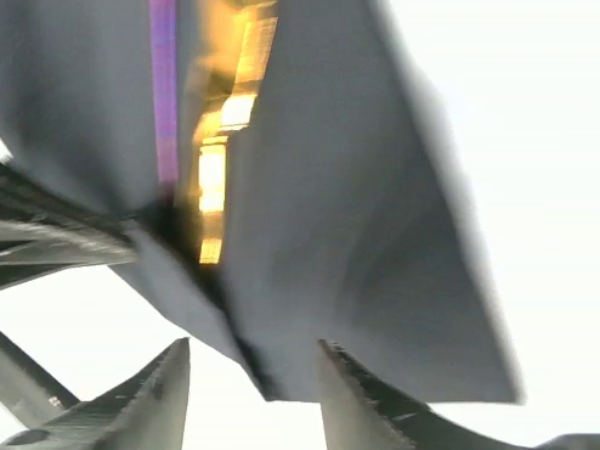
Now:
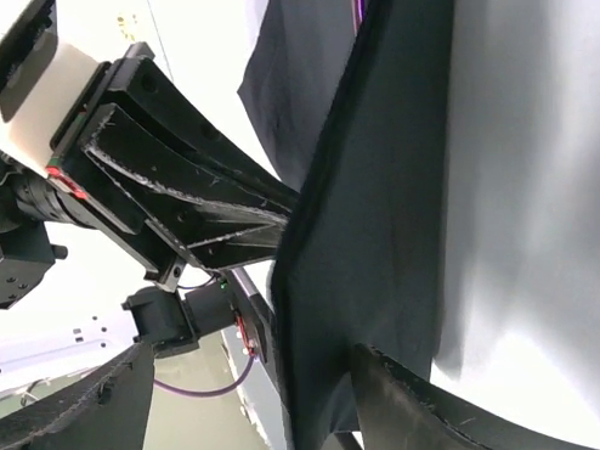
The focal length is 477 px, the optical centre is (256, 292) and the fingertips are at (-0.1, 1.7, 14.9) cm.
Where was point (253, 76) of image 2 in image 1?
out of view
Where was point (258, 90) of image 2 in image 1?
out of view
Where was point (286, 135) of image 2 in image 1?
[37, 130]
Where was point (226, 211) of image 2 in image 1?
out of view
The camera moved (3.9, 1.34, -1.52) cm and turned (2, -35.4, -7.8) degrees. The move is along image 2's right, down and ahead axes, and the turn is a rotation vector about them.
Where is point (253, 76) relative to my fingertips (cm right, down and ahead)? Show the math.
Match in image 1: out of view, so can't triangulate
Estimated depth ≈ 26.2 cm
Right of the camera = (x − centre x) × depth / focal length = (253 − 256) × 26.2 / 477 = -0.2 cm
Down from the camera = (y − centre y) × depth / focal length = (76 − 292) × 26.2 / 477 = -11.9 cm
From the fingertips = (right, down, depth) − fingertips = (-0.2, -11.9, 26.2) − (-0.1, 1.7, 14.9) = (-0.1, -13.6, 11.3) cm
Between the fingers? no
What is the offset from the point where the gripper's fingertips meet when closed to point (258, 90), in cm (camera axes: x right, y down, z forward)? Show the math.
Match in image 1: out of view, so can't triangulate
Estimated depth ≈ 26.4 cm
Right of the camera = (x − centre x) × depth / focal length = (258 − 256) × 26.4 / 477 = 0.1 cm
Down from the camera = (y − centre y) × depth / focal length = (90 − 292) × 26.4 / 477 = -11.2 cm
From the fingertips = (right, down, depth) − fingertips = (0.1, -11.2, 26.4) − (-0.1, 1.7, 14.9) = (0.2, -12.9, 11.5) cm
Between the fingers? no
